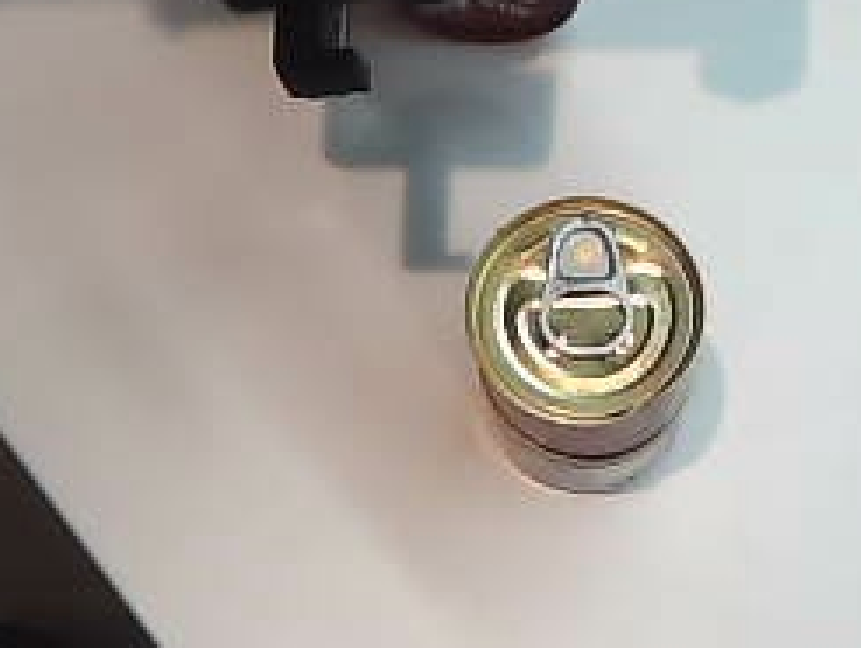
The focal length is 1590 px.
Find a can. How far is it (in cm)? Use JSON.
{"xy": [586, 309], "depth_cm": 35.8}
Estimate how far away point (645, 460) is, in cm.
40.7
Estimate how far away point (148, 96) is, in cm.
44.9
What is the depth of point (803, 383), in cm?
42.7
